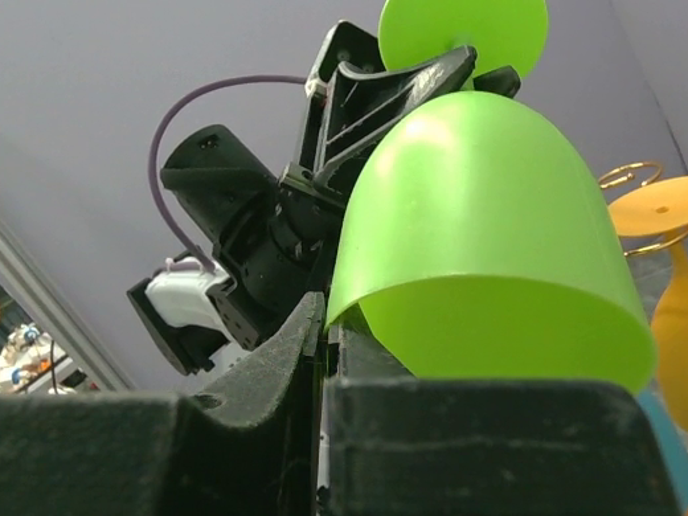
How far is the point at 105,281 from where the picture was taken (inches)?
~32.7 in
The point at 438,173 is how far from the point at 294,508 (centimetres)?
~8.0 cm
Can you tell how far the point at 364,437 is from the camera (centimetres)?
~3.2 cm
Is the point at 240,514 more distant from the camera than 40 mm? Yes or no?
yes
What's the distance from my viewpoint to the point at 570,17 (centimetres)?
~83.5 cm
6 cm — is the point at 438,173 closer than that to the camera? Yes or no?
no
